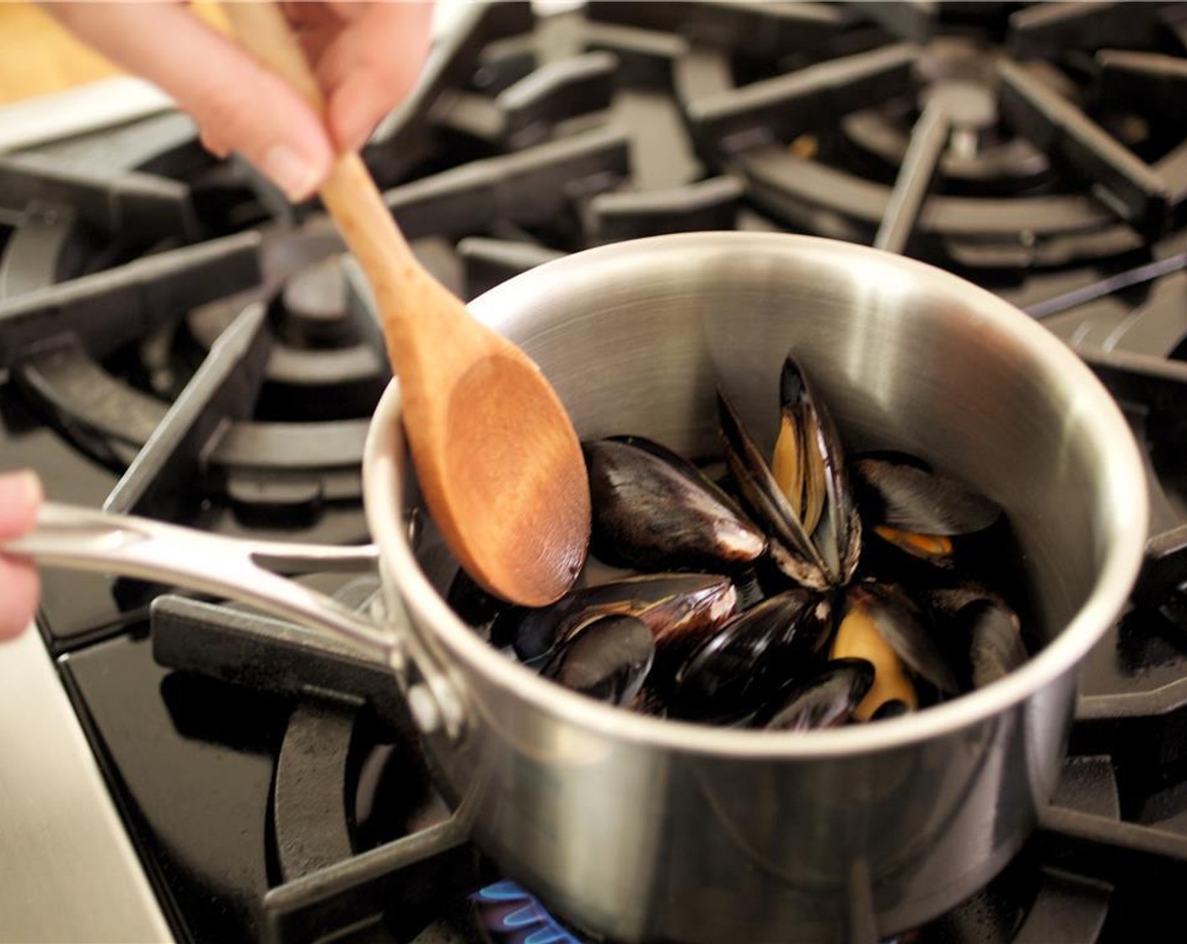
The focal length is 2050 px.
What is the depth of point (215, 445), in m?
0.583
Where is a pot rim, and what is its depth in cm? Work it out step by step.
Pixel: (767, 742)
Endpoints: (381, 546), (1141, 534)
Size in the image = sqrt((1141 - 381)**2 + (546 - 534)**2) = 760 px
Real size ~ 15.3 cm
Distance = focal length * real size / size in the image = 2050 * 15.3 / 760 = 41.3 cm
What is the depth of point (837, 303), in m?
0.513
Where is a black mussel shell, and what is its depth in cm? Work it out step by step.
Pixel: (625, 598)
Endpoints: (491, 630), (736, 592)
Size in the image = sqrt((736 - 491)**2 + (630 - 592)**2) = 248 px
Real size ~ 6.0 cm
Distance = focal length * real size / size in the image = 2050 * 6.0 / 248 = 49.6 cm
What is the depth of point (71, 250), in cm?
67.0
